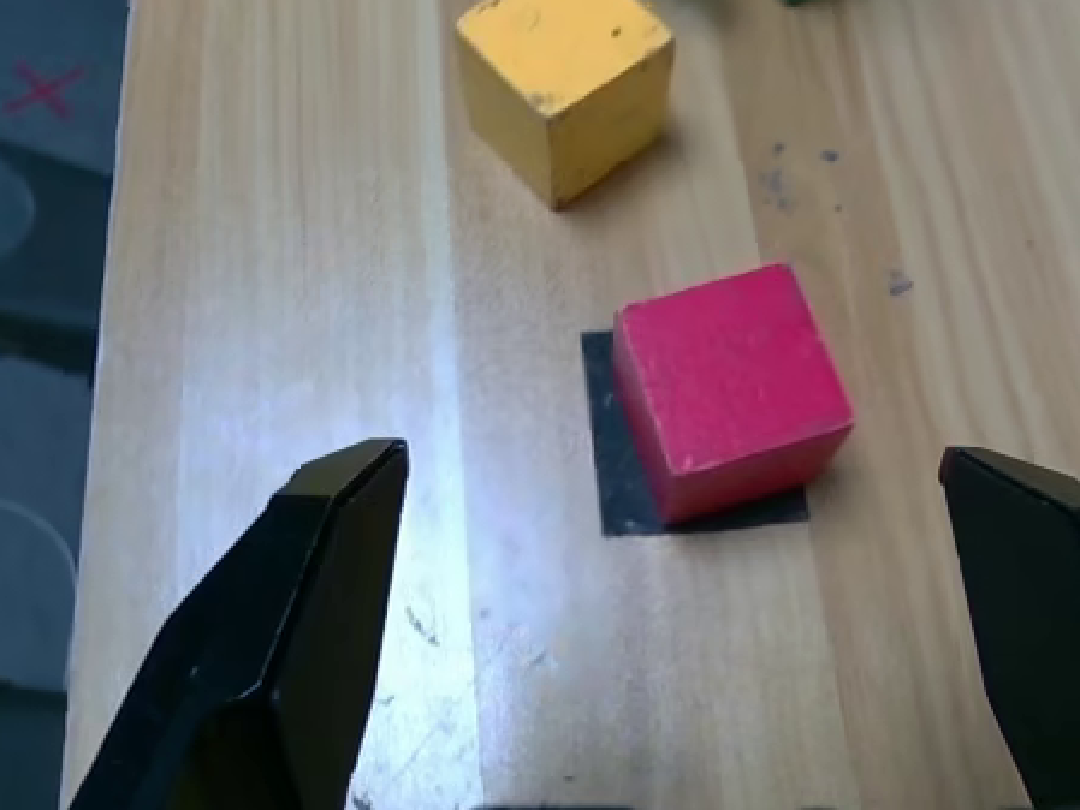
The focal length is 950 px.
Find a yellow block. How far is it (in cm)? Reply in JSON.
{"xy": [564, 56], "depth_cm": 22.8}
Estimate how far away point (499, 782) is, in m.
0.200
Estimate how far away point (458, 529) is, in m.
0.219
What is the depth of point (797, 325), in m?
0.198
